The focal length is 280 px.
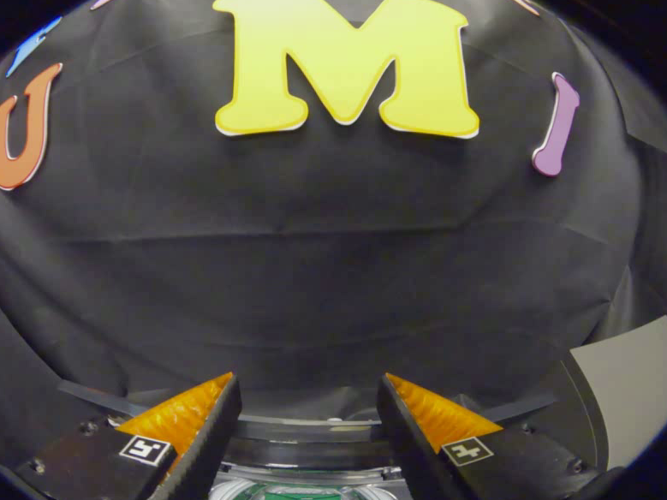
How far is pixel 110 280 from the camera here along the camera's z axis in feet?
1.39

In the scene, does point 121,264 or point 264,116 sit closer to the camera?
point 264,116

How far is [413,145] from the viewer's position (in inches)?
14.43

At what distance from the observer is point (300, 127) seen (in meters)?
0.33

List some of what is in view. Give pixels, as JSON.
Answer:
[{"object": "pale grey panel", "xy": [633, 388]}, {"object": "washing machine", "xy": [306, 455]}]

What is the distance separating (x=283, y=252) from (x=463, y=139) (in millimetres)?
361

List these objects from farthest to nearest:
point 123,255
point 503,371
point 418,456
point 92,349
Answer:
point 503,371, point 92,349, point 123,255, point 418,456

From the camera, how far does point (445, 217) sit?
443mm

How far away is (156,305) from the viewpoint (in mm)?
473

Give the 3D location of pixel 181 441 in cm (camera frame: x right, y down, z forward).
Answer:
(-5.5, 8.0, 6.5)

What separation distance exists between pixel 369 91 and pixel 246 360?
68.1cm

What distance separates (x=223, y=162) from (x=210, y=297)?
0.949 feet

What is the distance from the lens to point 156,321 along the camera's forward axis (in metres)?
0.50

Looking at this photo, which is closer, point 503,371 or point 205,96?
point 205,96

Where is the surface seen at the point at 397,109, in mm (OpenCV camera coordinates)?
(91, -224, 324)

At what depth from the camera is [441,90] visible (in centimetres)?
30.9

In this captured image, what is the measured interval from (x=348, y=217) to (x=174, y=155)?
0.28 meters

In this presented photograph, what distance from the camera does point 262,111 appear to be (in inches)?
12.20
